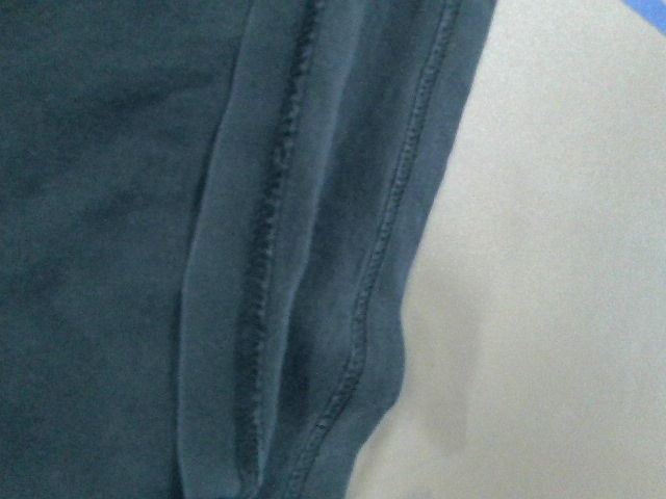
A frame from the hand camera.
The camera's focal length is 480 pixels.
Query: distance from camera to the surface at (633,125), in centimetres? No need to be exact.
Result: 18 centimetres
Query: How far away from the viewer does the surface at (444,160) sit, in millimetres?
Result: 155 millimetres
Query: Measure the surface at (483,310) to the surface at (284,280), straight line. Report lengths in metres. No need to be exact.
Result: 0.07 metres
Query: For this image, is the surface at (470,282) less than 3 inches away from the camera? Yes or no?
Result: no
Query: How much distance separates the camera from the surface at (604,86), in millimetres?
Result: 174 millimetres
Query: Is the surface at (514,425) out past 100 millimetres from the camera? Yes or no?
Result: yes
